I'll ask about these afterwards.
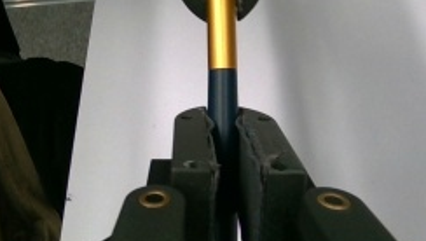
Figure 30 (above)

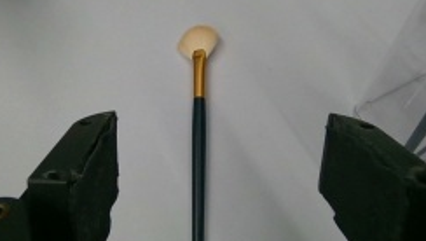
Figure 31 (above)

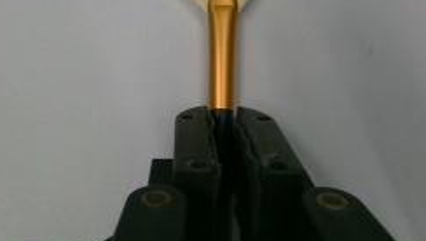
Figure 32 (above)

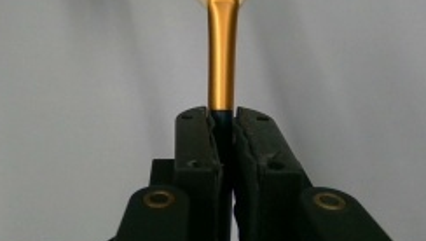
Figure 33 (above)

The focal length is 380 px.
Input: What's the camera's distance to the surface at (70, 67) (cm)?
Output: approximately 19 cm
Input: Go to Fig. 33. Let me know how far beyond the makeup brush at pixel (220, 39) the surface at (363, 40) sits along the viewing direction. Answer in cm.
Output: approximately 10 cm
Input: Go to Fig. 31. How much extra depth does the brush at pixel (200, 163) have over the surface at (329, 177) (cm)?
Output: approximately 11 cm
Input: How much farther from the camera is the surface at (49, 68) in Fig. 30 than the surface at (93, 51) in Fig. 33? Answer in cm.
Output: 15 cm
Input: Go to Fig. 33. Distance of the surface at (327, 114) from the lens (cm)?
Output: approximately 18 cm
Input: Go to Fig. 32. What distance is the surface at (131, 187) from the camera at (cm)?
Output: approximately 11 cm
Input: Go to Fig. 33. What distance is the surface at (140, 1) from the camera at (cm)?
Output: approximately 21 cm
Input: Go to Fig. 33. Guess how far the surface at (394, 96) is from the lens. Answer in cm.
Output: approximately 18 cm
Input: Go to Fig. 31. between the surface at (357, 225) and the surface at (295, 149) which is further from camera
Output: the surface at (295, 149)
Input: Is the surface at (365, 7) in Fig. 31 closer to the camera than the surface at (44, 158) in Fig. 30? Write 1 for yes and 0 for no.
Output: 1
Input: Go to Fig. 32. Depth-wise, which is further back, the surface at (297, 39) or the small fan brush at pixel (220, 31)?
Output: the surface at (297, 39)
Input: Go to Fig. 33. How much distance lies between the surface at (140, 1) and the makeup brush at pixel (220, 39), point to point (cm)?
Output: approximately 13 cm
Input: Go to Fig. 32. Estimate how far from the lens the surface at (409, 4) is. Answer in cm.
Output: approximately 12 cm
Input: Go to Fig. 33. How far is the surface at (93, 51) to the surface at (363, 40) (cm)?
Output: approximately 14 cm
